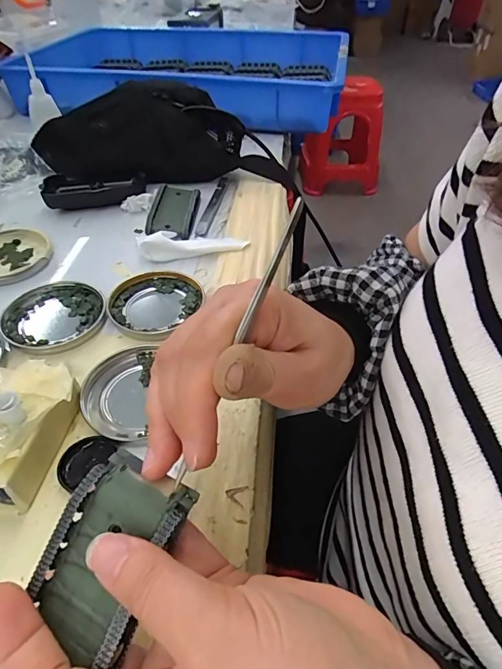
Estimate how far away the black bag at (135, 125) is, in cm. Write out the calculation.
Opposite edges: (32, 139), (241, 139)
Real size ≈ 25.7 cm
Size in pixels = 241 − 32 = 209 px
Focal length ≈ 410 px
Distance from the camera = focal length × real size ÷ size in pixels = 410 × 25.7 ÷ 209 = 50.4 cm
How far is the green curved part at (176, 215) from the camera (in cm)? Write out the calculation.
Opposite edges: (184, 188), (177, 239)
Real size ≈ 5.5 cm
Size in pixels = √((184 − 177)² + (239 − 188)²) = 51 px
Distance from the camera = focal length × real size ÷ size in pixels = 410 × 5.5 ÷ 51 = 44.2 cm
